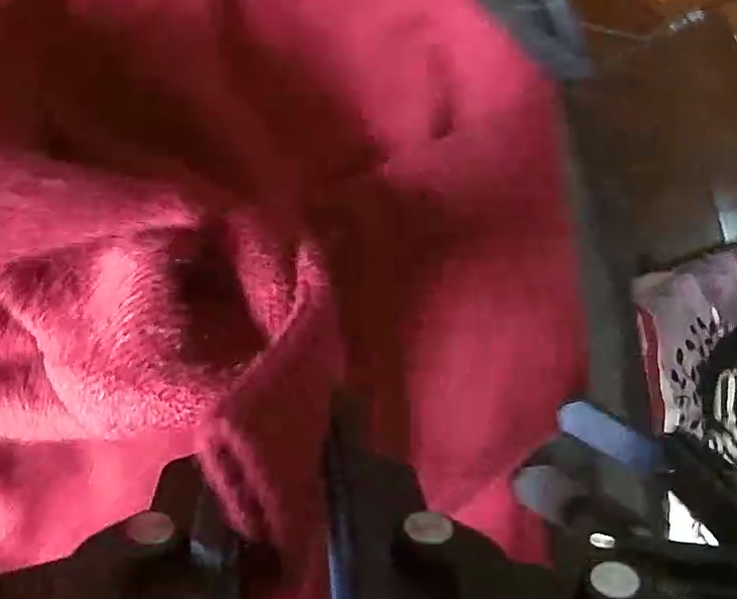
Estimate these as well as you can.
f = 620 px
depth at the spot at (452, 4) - 30 cm
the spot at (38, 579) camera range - 7 cm
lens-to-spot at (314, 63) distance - 25 cm
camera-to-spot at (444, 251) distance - 24 cm
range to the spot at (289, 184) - 22 cm
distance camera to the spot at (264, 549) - 8 cm
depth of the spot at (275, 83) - 24 cm
